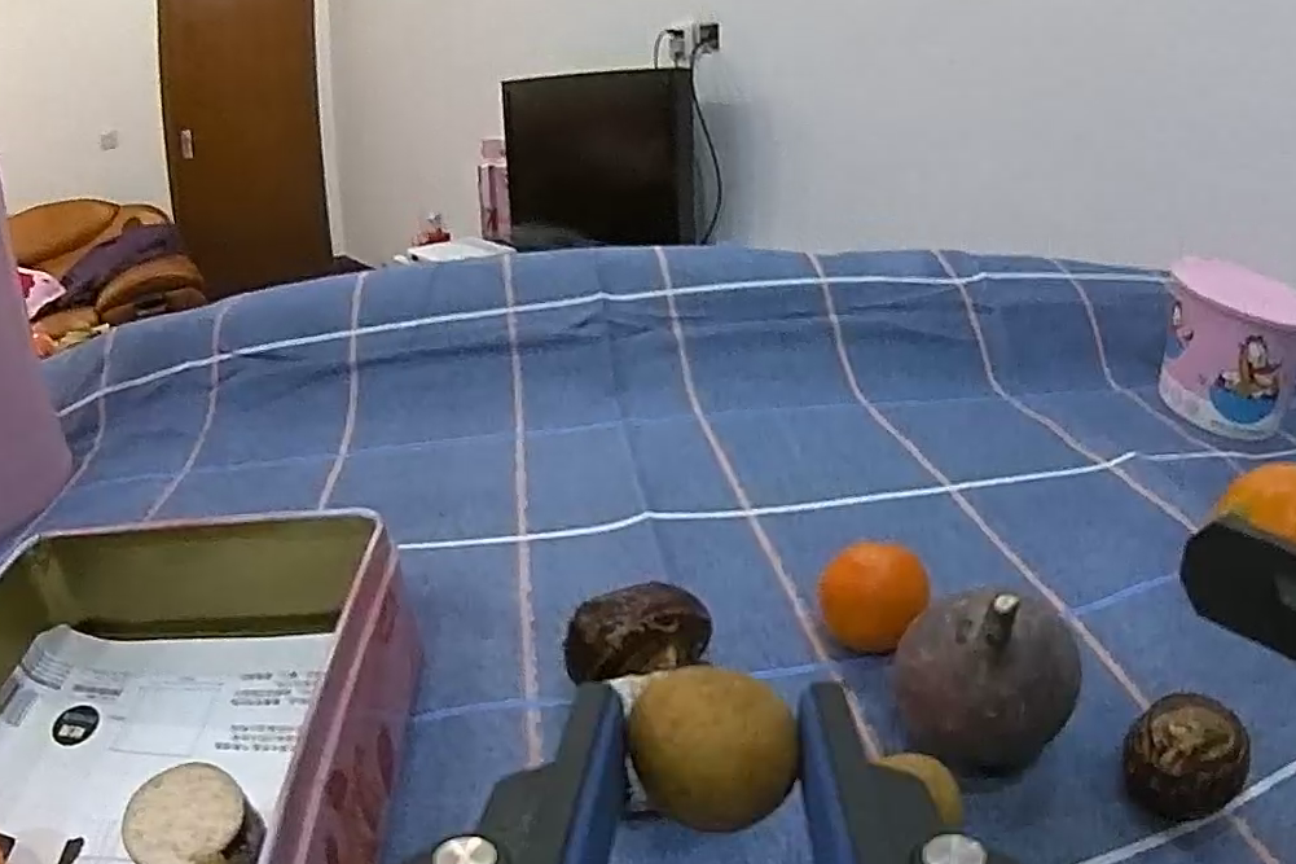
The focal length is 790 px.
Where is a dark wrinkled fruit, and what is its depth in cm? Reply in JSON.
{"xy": [655, 625], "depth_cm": 20.4}
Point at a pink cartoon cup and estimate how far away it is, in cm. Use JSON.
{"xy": [1238, 343], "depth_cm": 36.5}
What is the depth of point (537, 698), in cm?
22.0
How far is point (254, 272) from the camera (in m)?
3.634
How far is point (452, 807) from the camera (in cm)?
18.3
